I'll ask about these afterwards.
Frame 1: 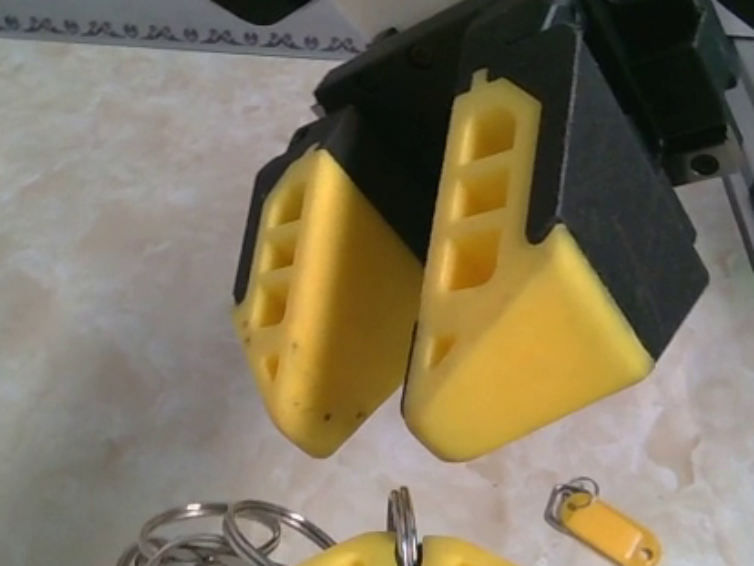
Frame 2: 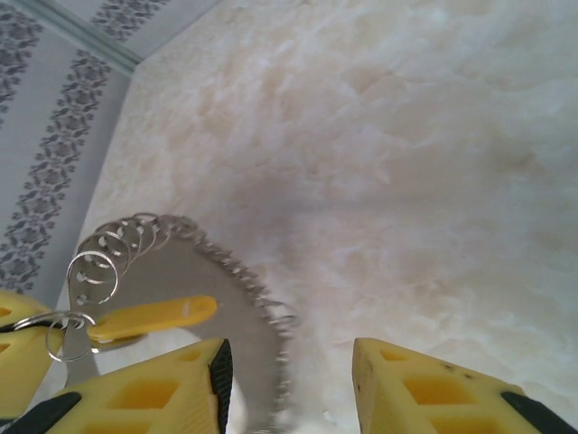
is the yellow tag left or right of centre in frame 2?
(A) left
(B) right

(A)

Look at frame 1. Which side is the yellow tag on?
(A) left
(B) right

(B)

